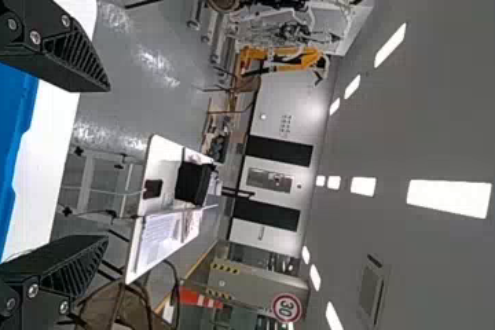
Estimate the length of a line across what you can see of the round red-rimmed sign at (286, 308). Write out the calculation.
Physical span ~ 45.1 cm
Endpoints: (272, 308), (301, 308)
Span in the image = 301 - 272 = 29 px
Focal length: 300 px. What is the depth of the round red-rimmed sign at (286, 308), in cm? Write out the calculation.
Depth = focal length * physical span / span in the image = 300 * 45.1 / 29 = 466.6 cm
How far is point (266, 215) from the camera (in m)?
9.225
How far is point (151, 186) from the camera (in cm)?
121.6
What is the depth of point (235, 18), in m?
4.256
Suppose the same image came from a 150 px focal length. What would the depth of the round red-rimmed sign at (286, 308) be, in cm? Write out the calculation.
Depth = focal length * physical span / span in the image = 150 * 45.1 / 29 = 233.3 cm
